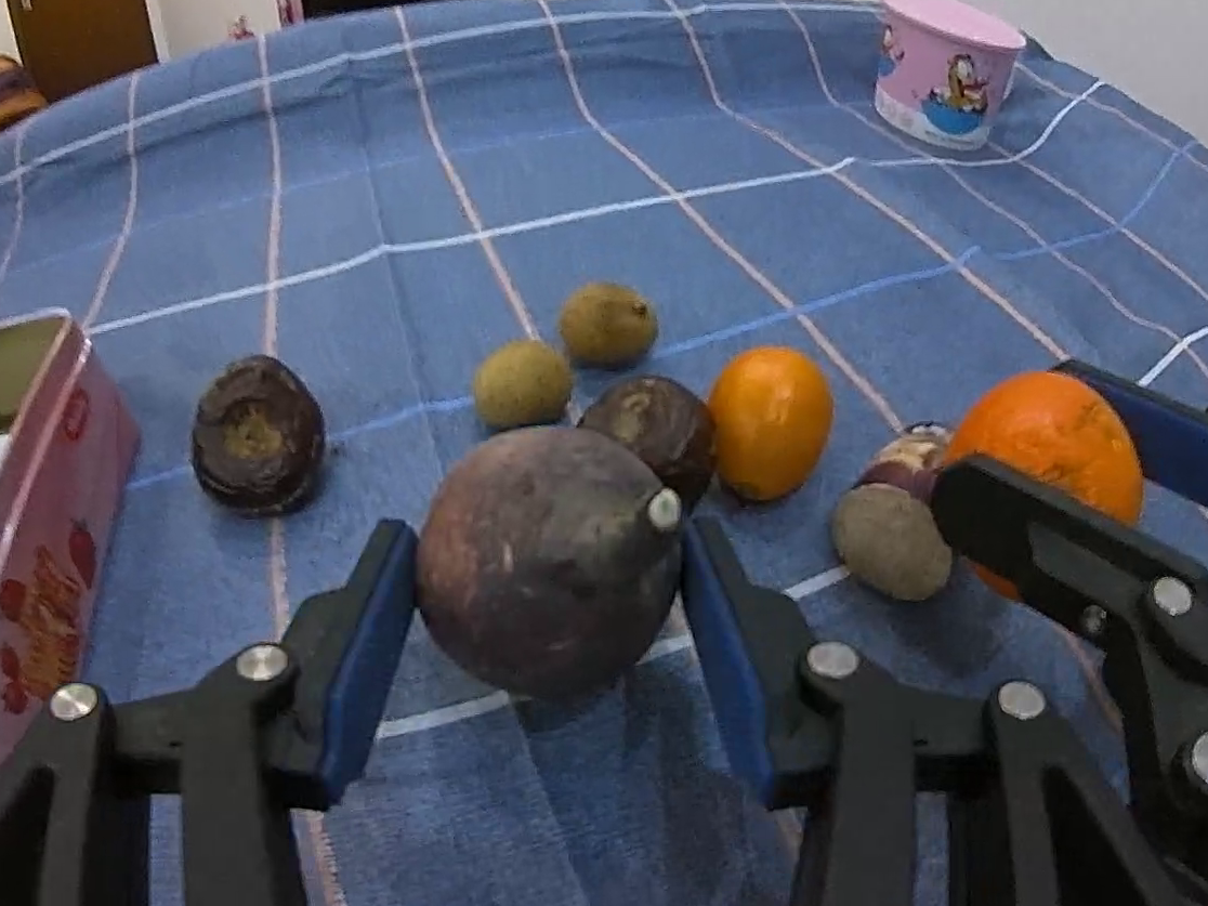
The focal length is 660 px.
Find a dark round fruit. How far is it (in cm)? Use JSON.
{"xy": [546, 569], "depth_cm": 9.7}
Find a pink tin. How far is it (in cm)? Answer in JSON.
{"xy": [25, 580], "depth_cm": 11.5}
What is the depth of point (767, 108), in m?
0.377
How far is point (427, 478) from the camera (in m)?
0.175
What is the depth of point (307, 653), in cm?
7.9
